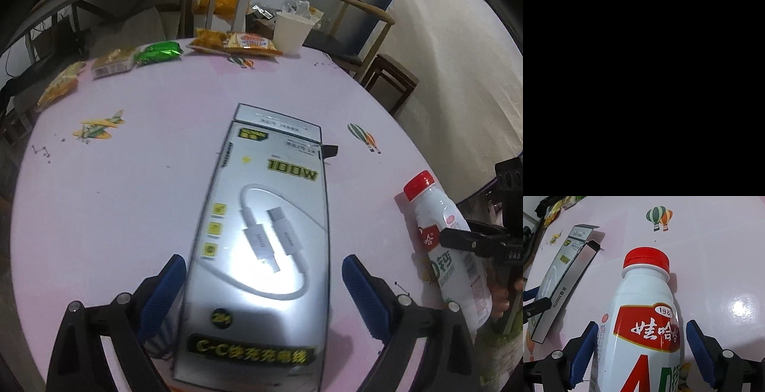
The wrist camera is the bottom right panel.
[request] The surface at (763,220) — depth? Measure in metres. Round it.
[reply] 0.12 m
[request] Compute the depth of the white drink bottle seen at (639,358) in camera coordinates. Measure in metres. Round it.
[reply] 0.08 m
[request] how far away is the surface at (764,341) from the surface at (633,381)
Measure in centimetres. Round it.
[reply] 10 cm
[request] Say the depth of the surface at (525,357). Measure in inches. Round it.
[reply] 10 in
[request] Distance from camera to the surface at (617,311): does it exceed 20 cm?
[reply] no
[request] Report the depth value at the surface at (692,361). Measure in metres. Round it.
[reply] 0.11 m
